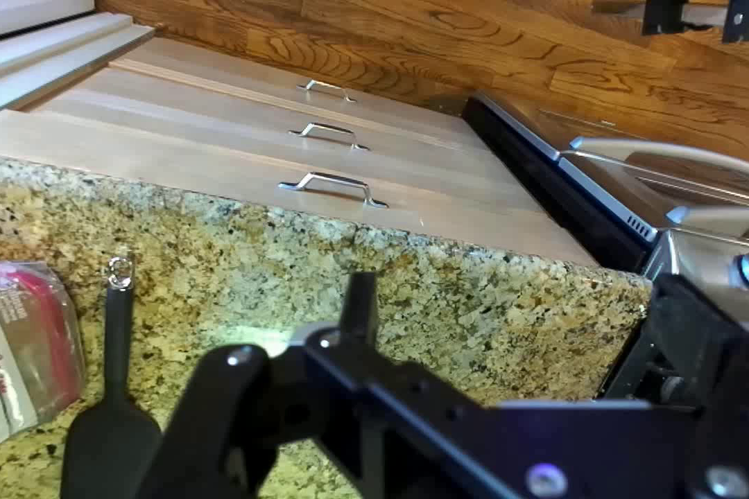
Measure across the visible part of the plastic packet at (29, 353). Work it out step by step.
Actual span ≈ 15.9 cm
Edge pixels: (29, 262), (29, 429)
Apparent span = 429 - 262 = 167 px
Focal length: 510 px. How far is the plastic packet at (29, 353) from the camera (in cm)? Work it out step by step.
Distance from the camera = focal length · actual span / apparent span = 510 · 15.9 / 167 = 48.6 cm
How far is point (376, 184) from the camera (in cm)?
67.0
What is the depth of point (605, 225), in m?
0.741
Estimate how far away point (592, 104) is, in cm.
145.7
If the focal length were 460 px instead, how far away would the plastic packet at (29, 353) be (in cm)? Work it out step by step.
Distance from the camera = focal length · actual span / apparent span = 460 · 15.9 / 167 = 43.8 cm
